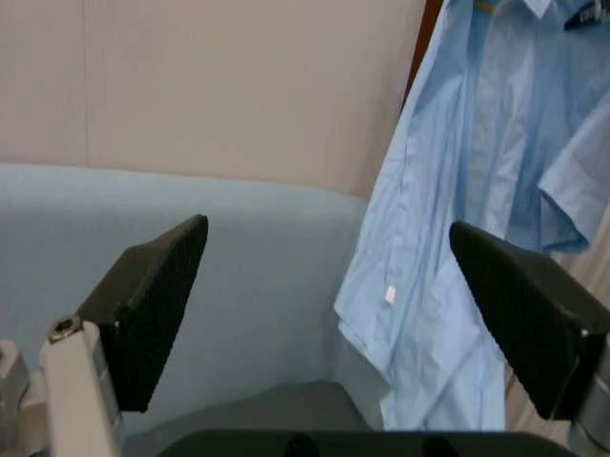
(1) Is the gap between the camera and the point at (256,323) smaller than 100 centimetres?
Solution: yes
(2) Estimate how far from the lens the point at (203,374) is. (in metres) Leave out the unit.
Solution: 0.660
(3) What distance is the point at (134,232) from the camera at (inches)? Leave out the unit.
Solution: 21.1
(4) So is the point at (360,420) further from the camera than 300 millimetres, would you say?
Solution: yes
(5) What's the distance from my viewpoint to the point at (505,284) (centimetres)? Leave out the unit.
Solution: 9.6
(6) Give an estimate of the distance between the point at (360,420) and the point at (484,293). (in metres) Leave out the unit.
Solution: 0.720
